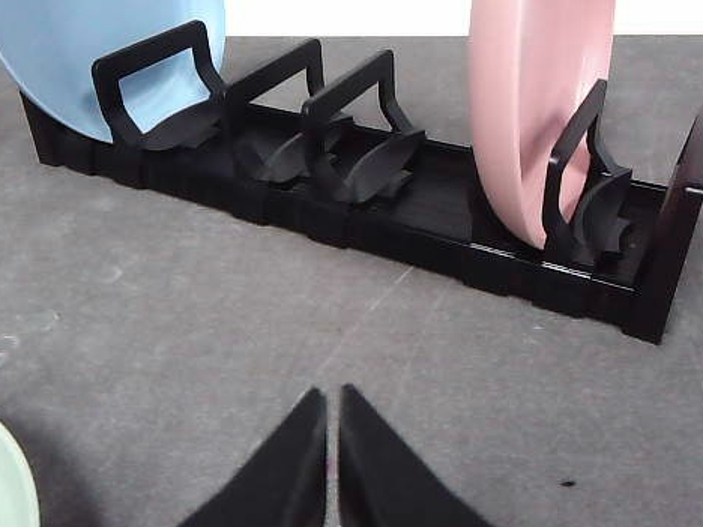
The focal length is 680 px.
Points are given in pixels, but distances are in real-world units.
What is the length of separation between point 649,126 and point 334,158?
0.24 metres

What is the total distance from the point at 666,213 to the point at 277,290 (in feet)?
0.60

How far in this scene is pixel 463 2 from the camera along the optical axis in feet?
2.19

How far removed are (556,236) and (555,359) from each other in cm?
5.7

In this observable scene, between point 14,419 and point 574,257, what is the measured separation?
0.837 ft

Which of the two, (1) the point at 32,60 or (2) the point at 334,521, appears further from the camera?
(1) the point at 32,60

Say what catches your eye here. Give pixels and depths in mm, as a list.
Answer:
- pink plate (540, 54): 357 mm
- black dish rack (439, 203): 409 mm

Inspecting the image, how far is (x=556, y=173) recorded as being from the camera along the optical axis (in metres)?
0.30

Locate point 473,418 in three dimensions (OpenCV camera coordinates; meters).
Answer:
(0.049, 0.062, 0.275)

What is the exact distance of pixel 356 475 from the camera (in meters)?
0.09

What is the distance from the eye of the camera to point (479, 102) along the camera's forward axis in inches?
10.41

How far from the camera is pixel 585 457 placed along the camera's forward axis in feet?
0.85

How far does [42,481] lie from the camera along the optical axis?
0.824 feet

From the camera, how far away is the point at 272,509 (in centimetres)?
8.2

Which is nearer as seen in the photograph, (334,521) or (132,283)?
(334,521)

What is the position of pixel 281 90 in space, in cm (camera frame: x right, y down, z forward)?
(-6.0, -14.8, 57.5)

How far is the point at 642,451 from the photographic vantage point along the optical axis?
0.26 m

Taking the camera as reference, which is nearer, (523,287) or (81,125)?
(523,287)
